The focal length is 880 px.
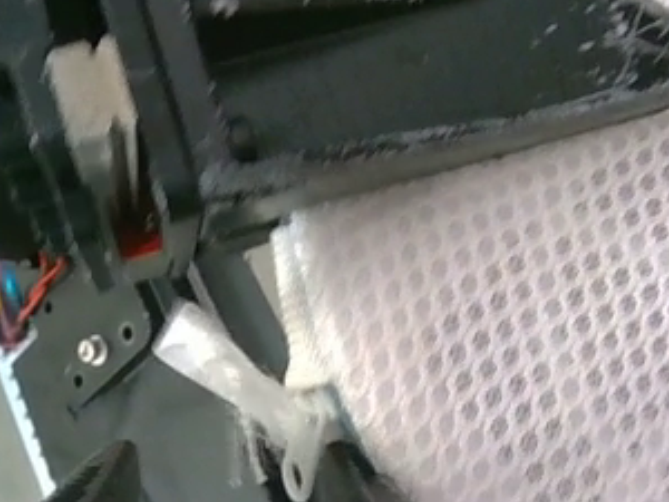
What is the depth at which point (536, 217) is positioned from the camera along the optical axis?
13.4 centimetres

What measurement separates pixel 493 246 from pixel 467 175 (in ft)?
0.037

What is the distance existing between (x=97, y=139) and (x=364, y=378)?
56mm

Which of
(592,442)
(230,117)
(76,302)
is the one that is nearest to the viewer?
(230,117)

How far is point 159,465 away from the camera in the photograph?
363mm

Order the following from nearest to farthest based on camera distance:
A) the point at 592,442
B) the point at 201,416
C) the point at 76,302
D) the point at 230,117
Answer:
the point at 230,117 < the point at 592,442 < the point at 201,416 < the point at 76,302

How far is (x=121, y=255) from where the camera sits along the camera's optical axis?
0.119 meters

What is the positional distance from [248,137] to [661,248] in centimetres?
6.7

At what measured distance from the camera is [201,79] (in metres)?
0.101

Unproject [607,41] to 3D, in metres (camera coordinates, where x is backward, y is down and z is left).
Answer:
(-0.131, -0.029, -0.038)

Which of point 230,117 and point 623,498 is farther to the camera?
point 623,498

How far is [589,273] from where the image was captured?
0.134 meters

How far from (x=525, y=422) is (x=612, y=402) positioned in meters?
0.014

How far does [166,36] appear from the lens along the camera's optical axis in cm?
10.2

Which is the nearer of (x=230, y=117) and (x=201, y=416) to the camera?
(x=230, y=117)

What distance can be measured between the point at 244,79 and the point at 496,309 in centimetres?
5.0

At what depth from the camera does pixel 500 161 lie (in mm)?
133

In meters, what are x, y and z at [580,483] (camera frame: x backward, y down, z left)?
(-0.130, 0.035, -0.036)

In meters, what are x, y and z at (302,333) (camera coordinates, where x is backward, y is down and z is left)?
(-0.130, 0.012, 0.005)

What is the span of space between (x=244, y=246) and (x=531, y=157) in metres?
0.046

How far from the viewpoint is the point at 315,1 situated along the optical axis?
11.6 cm

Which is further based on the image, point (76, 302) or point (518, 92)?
point (76, 302)

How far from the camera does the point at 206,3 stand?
0.108 m
